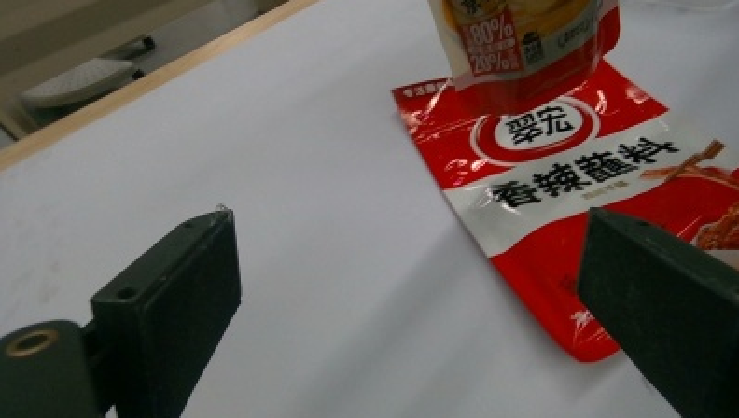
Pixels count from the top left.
the red pouch at column 585, row 168 observed depth (cm):
24.1
the point at column 723, row 383 observed depth (cm):
6.2
the point at column 19, row 174 observed depth (cm):
34.1
the point at column 631, row 112 observed depth (cm):
26.7
the point at column 422, row 183 observed depth (cm):
26.2
